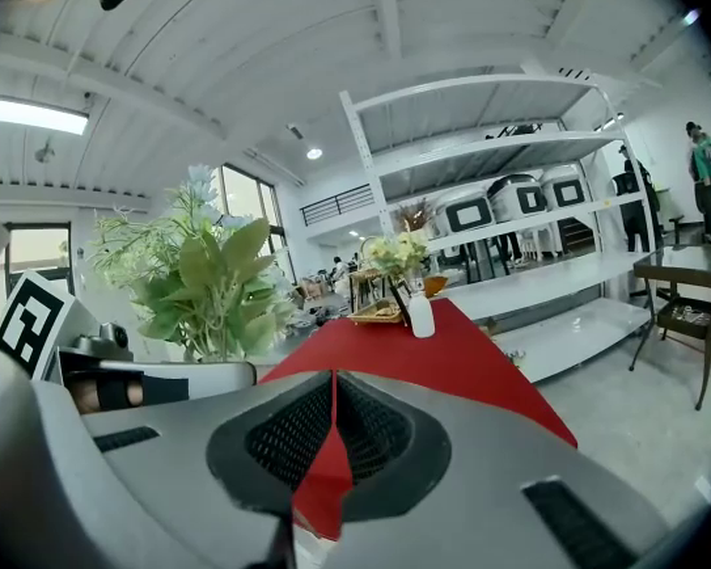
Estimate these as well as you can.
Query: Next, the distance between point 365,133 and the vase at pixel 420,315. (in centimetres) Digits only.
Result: 123.7
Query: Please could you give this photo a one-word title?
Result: Workshop
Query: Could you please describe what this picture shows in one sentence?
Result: A gripper's view of a bright indoor space shows a table with a red covering, leafy plants and flowers, a large white shelving unit, and a few people in the background.
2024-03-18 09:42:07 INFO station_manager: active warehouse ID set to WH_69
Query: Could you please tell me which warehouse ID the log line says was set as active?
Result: WH_69
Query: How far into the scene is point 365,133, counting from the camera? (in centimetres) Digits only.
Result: 112.3
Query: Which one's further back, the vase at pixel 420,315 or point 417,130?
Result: point 417,130
